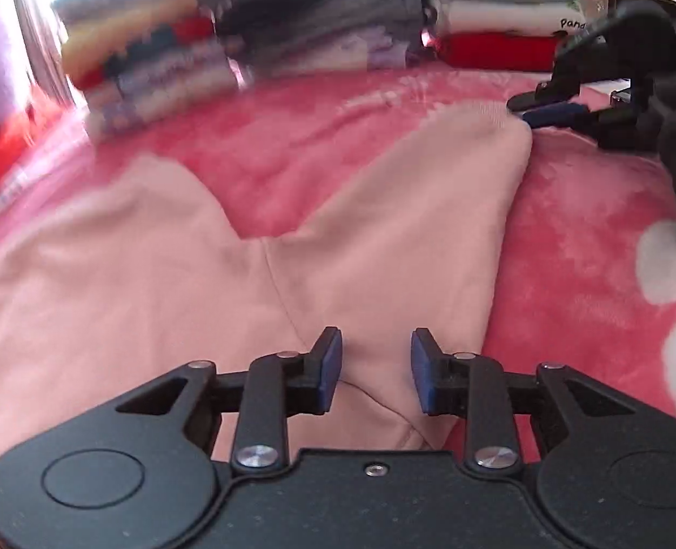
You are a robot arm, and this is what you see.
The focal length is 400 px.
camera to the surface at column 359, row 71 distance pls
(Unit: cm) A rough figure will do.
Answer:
around 43 cm
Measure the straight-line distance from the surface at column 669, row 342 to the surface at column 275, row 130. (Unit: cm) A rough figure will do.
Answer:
around 31 cm
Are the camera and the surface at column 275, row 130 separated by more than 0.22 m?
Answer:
yes
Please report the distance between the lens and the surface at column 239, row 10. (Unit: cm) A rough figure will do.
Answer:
around 38 cm
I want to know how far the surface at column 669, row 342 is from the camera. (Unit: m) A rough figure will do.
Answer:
around 0.12 m
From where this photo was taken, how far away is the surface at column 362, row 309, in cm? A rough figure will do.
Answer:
around 17 cm
